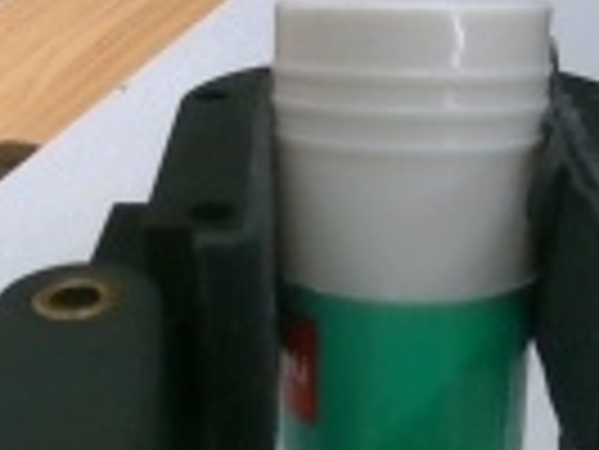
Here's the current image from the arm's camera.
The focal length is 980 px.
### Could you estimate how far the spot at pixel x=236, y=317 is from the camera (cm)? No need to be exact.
8 cm

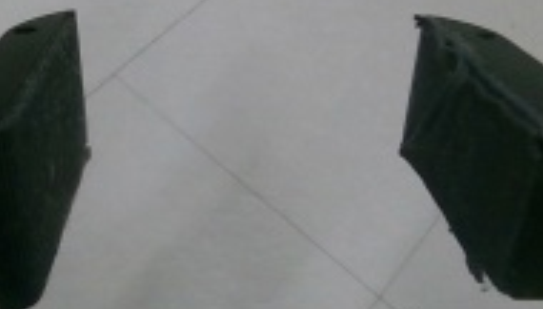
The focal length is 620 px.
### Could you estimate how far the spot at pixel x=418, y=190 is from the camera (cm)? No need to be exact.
17 cm

